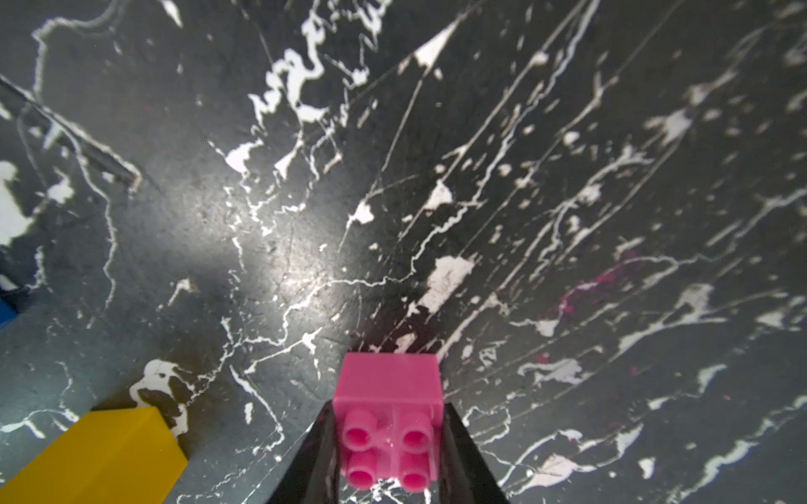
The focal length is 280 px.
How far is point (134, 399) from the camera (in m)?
0.112
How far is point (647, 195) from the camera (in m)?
0.076
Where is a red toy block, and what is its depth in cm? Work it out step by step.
Pixel: (388, 397)
Opposite edges: (336, 421), (441, 423)
Size in the image = √((441 − 336)² + (423 − 421)²) = 105 px
Real size ≈ 3.1 cm
Depth = focal length × real size ÷ size in the image = 280 × 3.1 ÷ 105 = 8.3 cm
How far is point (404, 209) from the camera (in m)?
0.081
